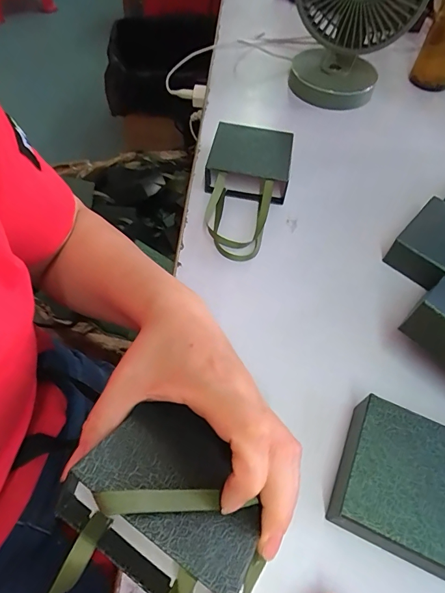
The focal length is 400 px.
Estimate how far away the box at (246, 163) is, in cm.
44.1
